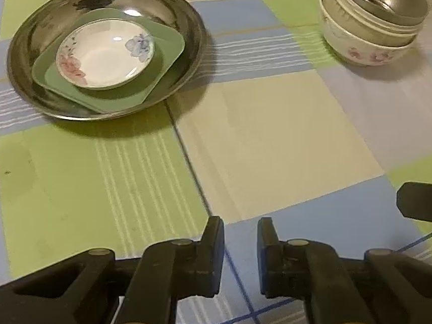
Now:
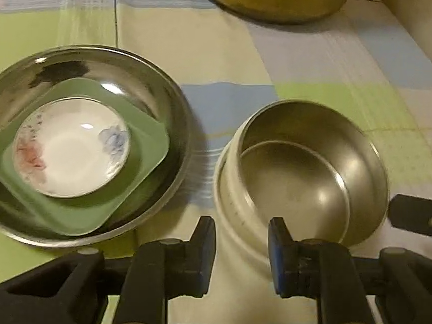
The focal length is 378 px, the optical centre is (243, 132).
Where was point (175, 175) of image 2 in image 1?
[194, 60]
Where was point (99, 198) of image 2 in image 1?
[133, 87]
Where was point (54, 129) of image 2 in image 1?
[86, 47]
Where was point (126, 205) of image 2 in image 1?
[156, 89]
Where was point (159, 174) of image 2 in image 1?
[181, 63]
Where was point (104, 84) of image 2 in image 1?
[122, 10]
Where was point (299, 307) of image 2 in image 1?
[311, 147]
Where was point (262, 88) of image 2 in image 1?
out of view
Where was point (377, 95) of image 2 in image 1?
out of view
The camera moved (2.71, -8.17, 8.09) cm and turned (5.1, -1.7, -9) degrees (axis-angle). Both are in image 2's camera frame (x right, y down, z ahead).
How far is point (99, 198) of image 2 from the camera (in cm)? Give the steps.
In image 1: (133, 87)
Lens distortion: too large to triangulate
Depth ≈ 29.2 cm
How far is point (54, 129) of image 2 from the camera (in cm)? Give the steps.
In image 1: (86, 47)
Lens distortion: too large to triangulate
Depth ≈ 31.7 cm
